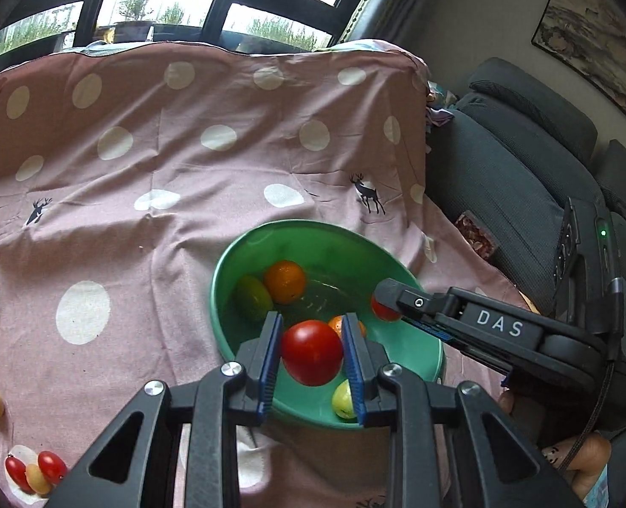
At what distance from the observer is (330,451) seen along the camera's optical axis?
0.173 meters

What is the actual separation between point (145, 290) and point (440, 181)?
70.8cm

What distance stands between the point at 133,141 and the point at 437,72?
1.252m

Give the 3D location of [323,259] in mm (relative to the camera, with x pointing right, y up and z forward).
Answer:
(13, -7, 302)

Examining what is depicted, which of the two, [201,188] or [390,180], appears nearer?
[201,188]

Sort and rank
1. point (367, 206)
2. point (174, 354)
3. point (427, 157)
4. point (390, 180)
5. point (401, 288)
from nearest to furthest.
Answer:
point (401, 288) → point (174, 354) → point (367, 206) → point (390, 180) → point (427, 157)

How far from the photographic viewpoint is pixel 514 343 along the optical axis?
71 mm

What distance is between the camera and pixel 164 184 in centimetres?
33.7

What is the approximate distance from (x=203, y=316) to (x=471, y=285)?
536 mm

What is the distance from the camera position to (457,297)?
0.100 m

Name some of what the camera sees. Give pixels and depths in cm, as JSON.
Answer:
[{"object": "red tomato", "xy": [312, 352], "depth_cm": 10.5}, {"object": "green bowl", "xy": [225, 275], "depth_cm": 20.3}]

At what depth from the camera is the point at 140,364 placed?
17.3 cm

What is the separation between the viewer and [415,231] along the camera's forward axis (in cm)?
52.7

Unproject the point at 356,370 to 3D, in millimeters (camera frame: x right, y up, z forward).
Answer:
(15, -40, 81)

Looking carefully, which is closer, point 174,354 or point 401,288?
point 401,288

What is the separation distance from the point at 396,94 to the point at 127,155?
1.922 ft

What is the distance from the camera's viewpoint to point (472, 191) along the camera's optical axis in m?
0.592

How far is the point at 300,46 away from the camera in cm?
107.5
